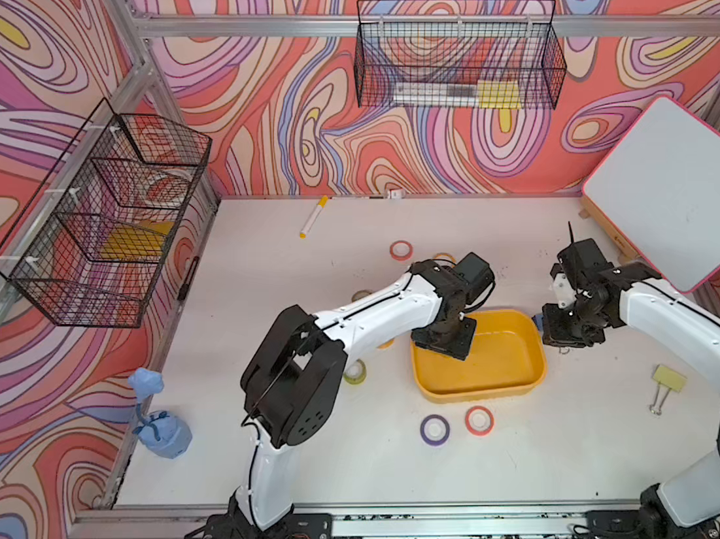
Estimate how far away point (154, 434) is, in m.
0.759
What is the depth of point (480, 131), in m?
1.128
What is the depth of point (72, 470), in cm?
77.0
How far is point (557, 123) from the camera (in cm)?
112.0
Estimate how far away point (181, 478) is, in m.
0.830
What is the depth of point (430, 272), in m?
0.666
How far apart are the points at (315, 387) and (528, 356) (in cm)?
55.9
